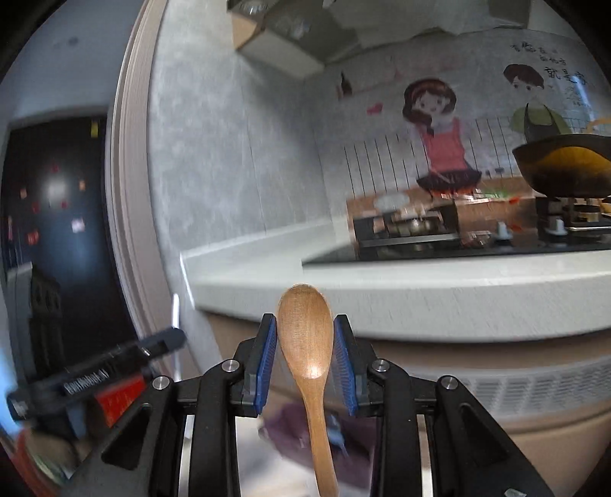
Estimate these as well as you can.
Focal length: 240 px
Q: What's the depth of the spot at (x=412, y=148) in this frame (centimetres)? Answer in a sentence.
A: Relative to the camera, the spot at (x=412, y=148) sits at a depth of 63.6 centimetres.
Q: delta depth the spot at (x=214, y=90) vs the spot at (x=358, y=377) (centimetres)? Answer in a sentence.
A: Subtracting the depth of the spot at (x=358, y=377) from that of the spot at (x=214, y=90) gives 39.3 centimetres.
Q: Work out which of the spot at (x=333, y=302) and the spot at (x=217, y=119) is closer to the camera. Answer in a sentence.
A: Between the spot at (x=333, y=302) and the spot at (x=217, y=119), the one that comes first in depth is the spot at (x=333, y=302).
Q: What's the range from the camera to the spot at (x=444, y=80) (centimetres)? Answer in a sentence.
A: The photo places the spot at (x=444, y=80) at a depth of 49.1 centimetres.
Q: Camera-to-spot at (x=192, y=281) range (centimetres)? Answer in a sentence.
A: The estimated depth of the spot at (x=192, y=281) from the camera is 41.4 centimetres.
